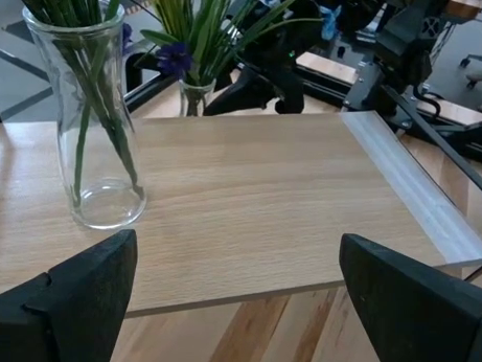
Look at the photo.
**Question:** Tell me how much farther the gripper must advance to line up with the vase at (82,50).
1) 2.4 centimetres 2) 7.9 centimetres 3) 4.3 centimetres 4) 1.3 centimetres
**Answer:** 2)

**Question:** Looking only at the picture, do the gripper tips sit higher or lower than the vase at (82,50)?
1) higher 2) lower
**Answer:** 2)

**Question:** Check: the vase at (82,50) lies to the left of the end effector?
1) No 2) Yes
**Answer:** 2)

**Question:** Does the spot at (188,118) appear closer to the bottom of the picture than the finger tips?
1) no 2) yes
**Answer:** 1)

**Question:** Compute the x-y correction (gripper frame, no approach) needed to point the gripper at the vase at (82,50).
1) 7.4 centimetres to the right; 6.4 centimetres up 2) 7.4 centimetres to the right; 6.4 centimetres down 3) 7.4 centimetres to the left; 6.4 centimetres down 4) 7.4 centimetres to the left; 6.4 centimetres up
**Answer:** 4)

